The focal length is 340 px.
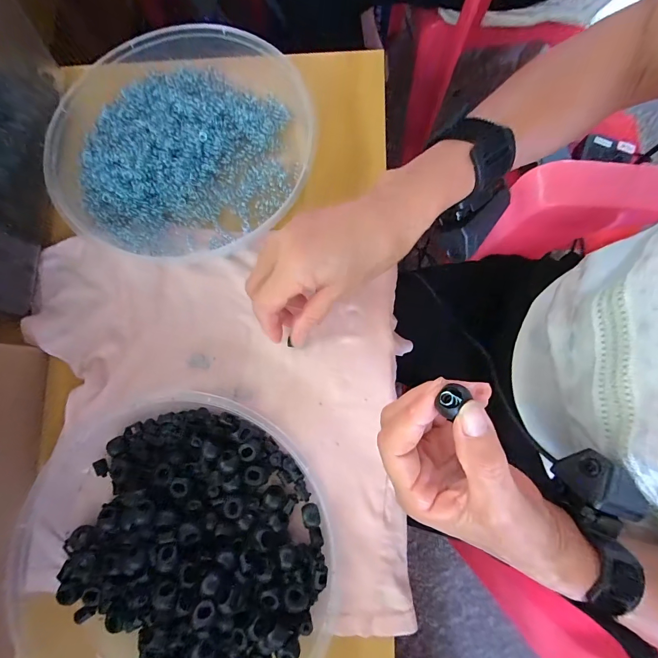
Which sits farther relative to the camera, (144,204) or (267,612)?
(144,204)

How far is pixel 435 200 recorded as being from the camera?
0.751 ft

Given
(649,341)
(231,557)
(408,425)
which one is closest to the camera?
(408,425)

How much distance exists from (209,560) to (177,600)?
3.1 centimetres

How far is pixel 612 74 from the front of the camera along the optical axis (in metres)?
0.247

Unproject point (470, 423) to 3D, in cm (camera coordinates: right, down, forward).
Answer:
(6.7, 4.6, 16.4)

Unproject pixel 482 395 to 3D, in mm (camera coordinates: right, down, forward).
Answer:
(84, 37, 191)

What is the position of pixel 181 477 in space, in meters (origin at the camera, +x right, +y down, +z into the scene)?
(-0.114, 0.115, 0.253)

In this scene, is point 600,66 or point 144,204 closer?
point 600,66

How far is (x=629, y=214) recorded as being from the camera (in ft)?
1.209

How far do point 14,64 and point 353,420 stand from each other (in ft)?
1.495

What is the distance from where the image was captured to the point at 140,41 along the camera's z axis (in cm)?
32.0

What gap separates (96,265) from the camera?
303 mm

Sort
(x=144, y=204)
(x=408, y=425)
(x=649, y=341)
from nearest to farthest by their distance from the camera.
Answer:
(x=408, y=425), (x=649, y=341), (x=144, y=204)

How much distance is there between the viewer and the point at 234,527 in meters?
0.255

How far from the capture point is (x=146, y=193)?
11.83 inches

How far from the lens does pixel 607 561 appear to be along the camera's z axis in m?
0.211

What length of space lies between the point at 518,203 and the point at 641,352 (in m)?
0.195

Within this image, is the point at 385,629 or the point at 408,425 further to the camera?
the point at 385,629

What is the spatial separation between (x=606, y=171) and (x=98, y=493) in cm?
56.3

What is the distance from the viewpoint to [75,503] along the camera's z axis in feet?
0.882

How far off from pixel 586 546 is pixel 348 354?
197mm

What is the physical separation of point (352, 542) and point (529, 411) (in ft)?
0.689
